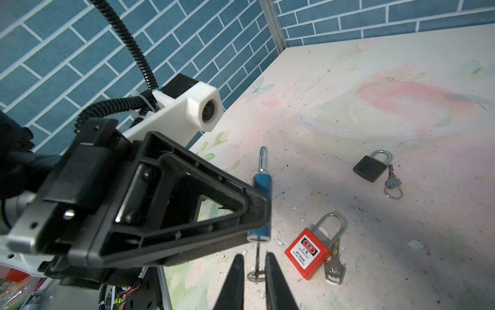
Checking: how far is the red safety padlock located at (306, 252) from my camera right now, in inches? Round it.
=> about 9 inches
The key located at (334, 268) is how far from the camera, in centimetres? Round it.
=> about 22 centimetres
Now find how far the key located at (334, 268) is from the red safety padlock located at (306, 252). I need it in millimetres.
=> about 36 millimetres
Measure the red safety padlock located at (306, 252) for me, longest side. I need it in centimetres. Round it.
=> about 9 centimetres
